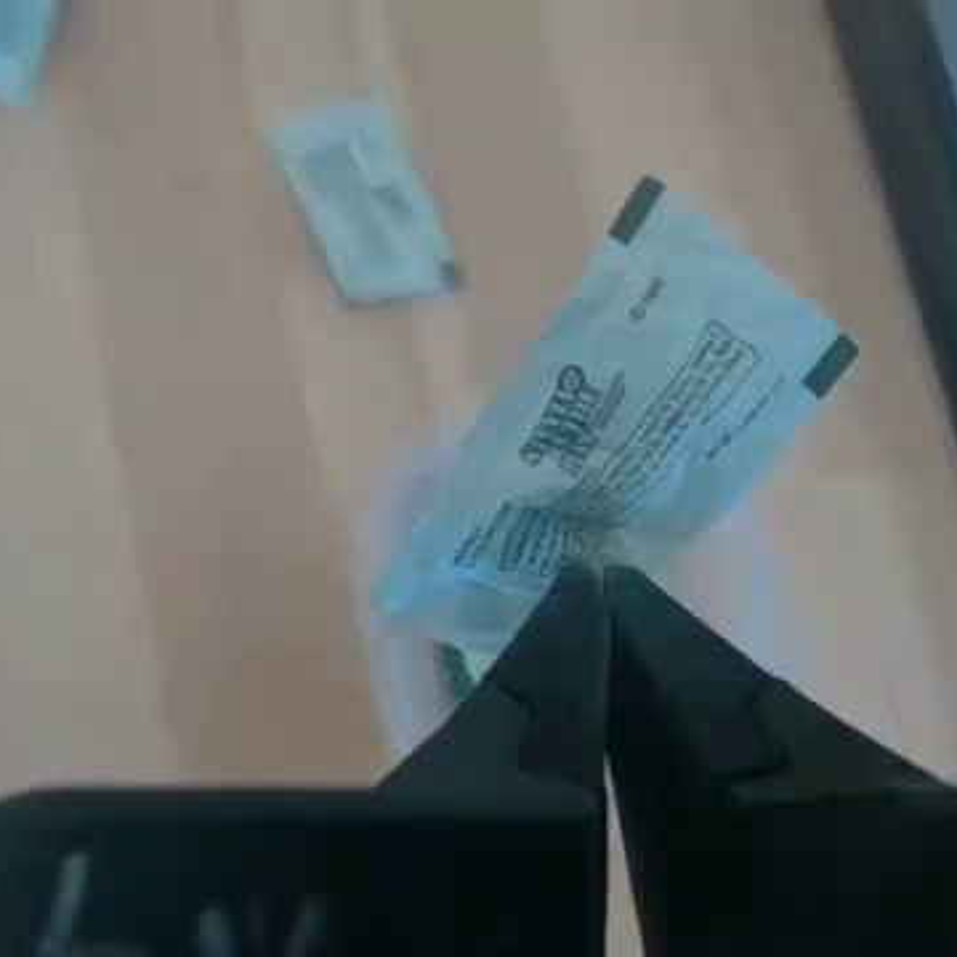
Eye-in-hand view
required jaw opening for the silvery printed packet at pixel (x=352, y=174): 0.032 m
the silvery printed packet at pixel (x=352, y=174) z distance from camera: 0.231 m
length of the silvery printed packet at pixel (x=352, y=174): 0.056 m
